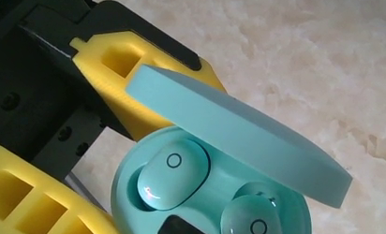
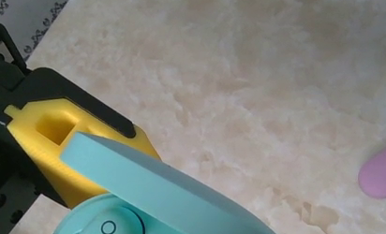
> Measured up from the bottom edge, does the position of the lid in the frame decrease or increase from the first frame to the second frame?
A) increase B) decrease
B
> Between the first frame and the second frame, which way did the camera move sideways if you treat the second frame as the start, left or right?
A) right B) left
B
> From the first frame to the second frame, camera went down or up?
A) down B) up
B
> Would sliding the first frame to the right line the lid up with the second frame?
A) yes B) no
B
